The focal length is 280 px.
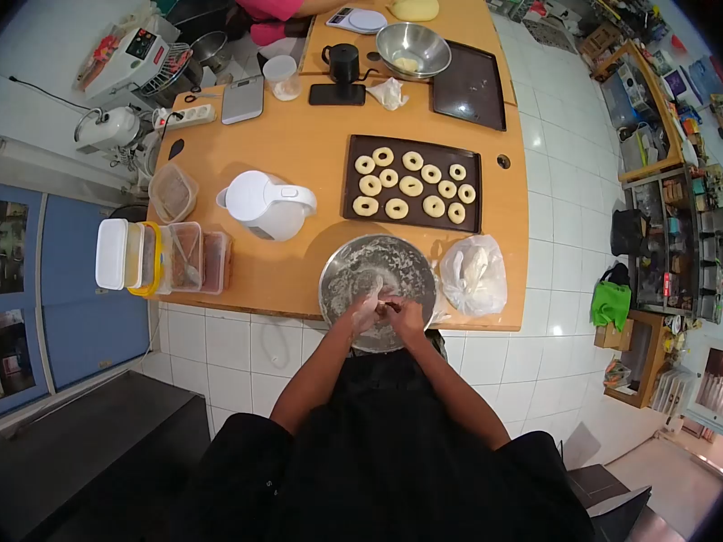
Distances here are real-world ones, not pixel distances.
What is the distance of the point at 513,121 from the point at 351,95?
51.4cm

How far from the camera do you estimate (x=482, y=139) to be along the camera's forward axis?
0.702 metres

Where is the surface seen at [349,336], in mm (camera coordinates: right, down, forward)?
(-23, 124, 521)

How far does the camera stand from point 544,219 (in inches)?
56.80

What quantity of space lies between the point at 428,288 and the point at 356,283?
7.23 inches

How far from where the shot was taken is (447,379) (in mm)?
454

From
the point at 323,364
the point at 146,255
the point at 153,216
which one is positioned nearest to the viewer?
the point at 323,364

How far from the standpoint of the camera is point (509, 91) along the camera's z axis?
697 mm

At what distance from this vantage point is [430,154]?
0.705 meters

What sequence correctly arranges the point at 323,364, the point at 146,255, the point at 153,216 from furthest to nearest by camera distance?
the point at 153,216 > the point at 146,255 > the point at 323,364

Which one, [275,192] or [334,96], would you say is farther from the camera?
[334,96]

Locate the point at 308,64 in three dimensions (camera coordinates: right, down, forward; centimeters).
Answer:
(-15.8, -65.9, 69.3)

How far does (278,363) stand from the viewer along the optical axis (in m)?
1.432

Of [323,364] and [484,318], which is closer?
[323,364]

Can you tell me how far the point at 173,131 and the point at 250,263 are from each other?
54.5 cm

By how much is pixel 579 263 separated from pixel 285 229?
5.914 feet

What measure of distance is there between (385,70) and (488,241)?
0.611 meters

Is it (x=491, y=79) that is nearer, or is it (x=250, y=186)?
(x=250, y=186)

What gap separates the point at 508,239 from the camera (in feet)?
2.303

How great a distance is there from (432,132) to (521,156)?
0.297 m

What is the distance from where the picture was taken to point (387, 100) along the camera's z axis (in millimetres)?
665

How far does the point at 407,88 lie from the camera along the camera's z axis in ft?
2.288

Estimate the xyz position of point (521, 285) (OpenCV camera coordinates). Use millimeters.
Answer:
(465, 39, 712)
